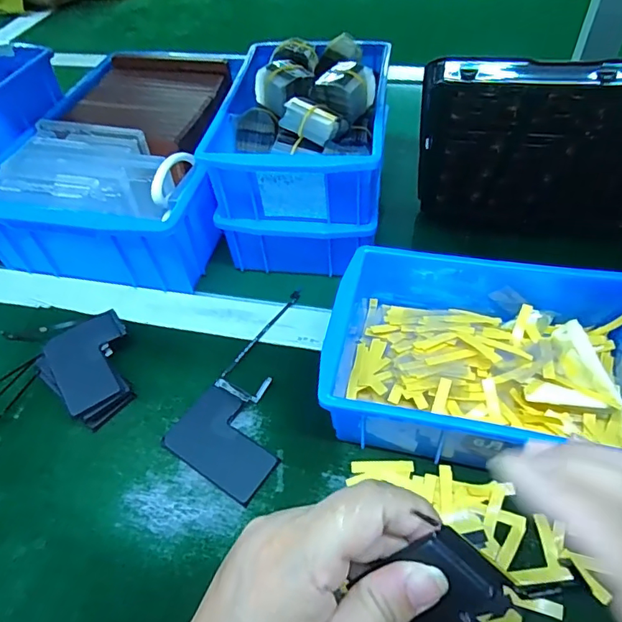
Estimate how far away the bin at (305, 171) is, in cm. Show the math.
Opposite edges: (197, 146), (384, 146)
Real size ≈ 16.0 cm
Size in the image = 384 - 197 = 187 px
Focal length ≈ 490 px
Depth = focal length × real size / size in the image = 490 × 16.0 / 187 = 41.9 cm
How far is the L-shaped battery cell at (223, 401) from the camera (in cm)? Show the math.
Opposite edges: (299, 292), (176, 456)
Real size ≈ 15.1 cm
Size in the image = √((299 - 176)² + (456 - 292)²) = 205 px
Depth = focal length × real size / size in the image = 490 × 15.1 / 205 = 36.1 cm
